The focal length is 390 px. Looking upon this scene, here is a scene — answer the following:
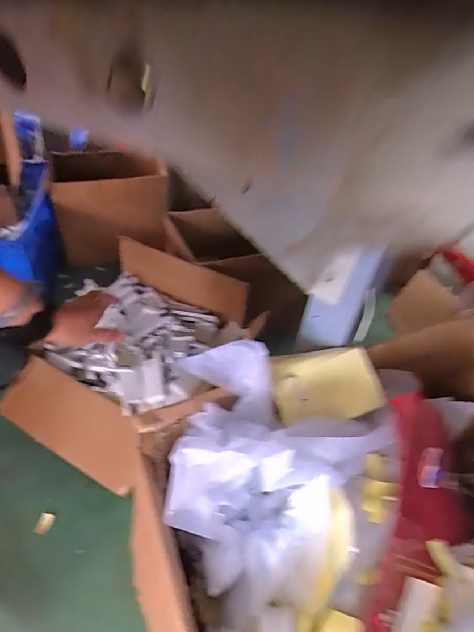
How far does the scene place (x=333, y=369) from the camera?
41.5cm

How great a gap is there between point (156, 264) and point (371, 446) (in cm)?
61.9

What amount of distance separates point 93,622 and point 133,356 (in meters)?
0.428

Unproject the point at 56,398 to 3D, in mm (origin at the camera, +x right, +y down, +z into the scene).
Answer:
(-356, 163, 751)

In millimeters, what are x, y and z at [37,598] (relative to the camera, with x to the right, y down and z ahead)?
(-317, 448, 589)

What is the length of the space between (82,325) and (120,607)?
0.450 metres

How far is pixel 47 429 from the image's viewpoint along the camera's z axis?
726mm

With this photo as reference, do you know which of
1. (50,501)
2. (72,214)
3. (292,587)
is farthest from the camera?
(72,214)

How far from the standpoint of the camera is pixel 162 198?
1125 millimetres

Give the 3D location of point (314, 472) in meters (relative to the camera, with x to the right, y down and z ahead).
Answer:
(0.065, 0.131, 0.320)

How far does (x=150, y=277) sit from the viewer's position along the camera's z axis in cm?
89.2

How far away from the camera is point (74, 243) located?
120.6 centimetres

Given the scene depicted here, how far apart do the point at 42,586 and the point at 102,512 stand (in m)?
0.134

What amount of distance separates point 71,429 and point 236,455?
0.547 metres

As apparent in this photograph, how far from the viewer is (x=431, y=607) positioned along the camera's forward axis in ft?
1.215

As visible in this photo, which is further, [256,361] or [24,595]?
[24,595]

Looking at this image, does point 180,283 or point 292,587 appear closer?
point 292,587

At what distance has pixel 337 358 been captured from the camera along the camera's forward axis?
421mm

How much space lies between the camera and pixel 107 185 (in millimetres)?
1114

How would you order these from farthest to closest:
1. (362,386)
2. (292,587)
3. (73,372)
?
(73,372) > (362,386) > (292,587)

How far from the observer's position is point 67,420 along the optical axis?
718 mm

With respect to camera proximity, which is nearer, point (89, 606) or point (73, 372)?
point (89, 606)

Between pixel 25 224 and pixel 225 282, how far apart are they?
769mm
